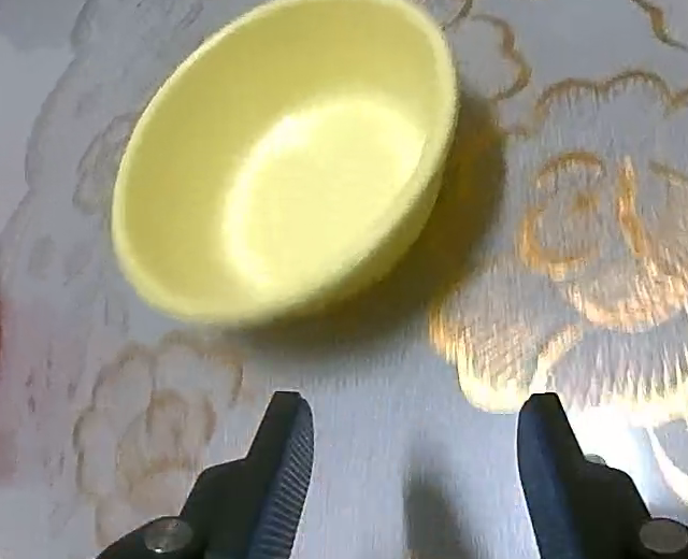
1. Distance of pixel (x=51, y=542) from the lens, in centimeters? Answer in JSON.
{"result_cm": 21.8}
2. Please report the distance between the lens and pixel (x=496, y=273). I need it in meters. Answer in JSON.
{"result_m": 0.183}
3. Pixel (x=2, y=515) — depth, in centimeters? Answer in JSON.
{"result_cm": 23.5}
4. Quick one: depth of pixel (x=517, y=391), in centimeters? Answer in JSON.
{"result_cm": 16.8}
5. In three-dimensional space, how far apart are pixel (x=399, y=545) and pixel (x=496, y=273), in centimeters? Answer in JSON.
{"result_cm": 8.0}
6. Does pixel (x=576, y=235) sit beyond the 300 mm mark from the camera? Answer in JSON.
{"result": false}
